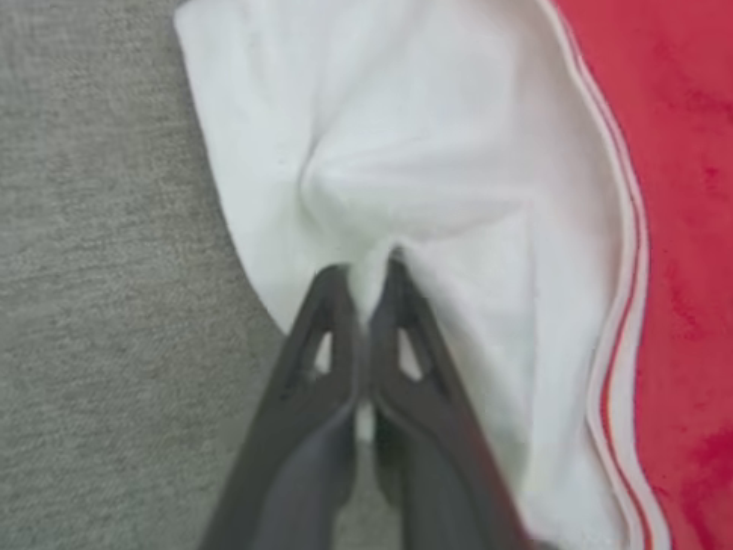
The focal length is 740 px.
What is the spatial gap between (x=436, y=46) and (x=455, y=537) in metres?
0.105

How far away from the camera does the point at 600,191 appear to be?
15.1 centimetres

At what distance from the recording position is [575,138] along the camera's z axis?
150 mm

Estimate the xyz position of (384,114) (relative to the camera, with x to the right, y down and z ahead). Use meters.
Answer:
(0.003, -0.031, 0.142)

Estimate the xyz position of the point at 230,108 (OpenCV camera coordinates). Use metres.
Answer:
(-0.026, -0.032, 0.139)

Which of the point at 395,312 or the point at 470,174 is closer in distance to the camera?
the point at 395,312

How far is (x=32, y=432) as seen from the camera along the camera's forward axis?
0.136 metres

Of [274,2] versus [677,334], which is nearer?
[274,2]

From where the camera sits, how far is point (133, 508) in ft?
0.467

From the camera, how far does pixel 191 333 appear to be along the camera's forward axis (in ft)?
0.477

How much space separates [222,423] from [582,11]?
0.123 m

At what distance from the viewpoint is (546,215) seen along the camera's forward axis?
0.149 metres

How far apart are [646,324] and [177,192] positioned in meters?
0.109

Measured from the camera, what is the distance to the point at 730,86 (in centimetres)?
18.4

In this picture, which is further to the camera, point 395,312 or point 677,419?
point 677,419

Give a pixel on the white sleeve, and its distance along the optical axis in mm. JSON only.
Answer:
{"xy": [399, 95], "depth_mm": 143}

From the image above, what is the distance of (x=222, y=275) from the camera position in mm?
147

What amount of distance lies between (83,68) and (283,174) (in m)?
0.045
